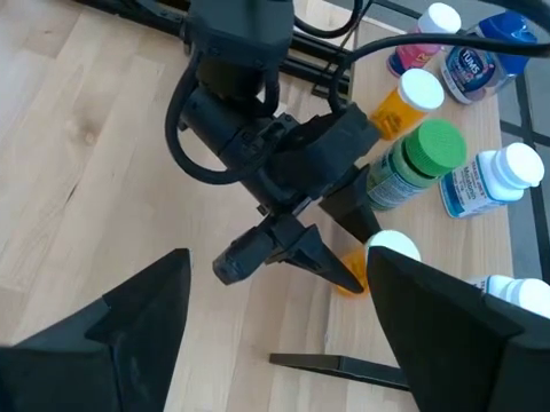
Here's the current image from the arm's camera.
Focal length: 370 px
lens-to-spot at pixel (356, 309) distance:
0.326 m.
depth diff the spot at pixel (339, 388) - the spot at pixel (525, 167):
0.103 m.
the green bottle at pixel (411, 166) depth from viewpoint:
0.309 m.
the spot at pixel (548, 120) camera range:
1.828 m.
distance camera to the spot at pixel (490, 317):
0.067 m.
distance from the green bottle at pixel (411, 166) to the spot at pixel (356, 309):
0.129 m.
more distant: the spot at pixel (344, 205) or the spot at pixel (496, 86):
The spot at pixel (496, 86).
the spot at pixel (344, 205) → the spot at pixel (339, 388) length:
0.246 m.
